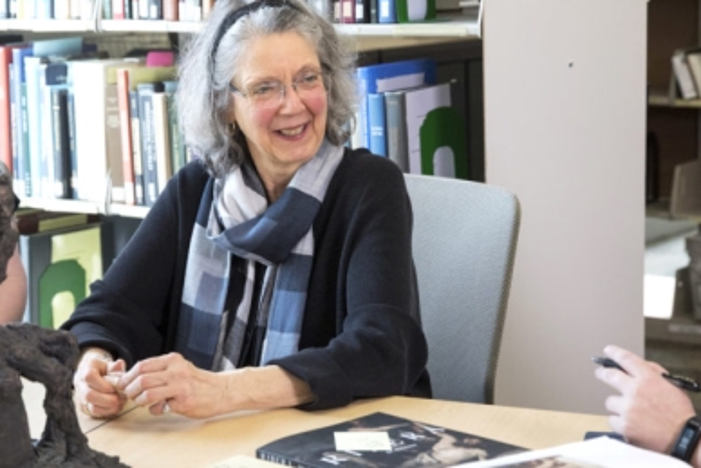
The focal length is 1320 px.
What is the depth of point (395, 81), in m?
2.732
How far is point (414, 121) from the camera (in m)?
2.732
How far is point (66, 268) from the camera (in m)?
3.402
